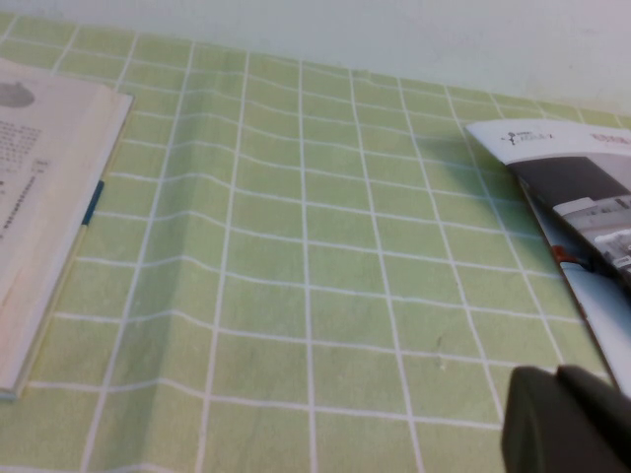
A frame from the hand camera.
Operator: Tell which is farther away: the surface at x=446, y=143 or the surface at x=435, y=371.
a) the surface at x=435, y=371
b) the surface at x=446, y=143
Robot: b) the surface at x=446, y=143
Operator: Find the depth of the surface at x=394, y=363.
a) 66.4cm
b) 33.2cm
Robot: b) 33.2cm
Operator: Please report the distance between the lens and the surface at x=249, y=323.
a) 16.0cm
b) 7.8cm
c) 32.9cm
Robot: c) 32.9cm
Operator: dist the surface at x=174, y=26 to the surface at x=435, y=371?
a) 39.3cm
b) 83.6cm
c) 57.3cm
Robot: a) 39.3cm
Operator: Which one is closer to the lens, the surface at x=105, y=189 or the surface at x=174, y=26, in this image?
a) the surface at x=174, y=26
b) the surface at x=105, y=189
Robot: b) the surface at x=105, y=189
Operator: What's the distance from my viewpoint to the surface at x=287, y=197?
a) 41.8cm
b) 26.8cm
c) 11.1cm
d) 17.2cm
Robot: a) 41.8cm
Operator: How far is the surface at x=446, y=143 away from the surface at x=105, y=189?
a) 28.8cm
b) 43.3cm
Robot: a) 28.8cm
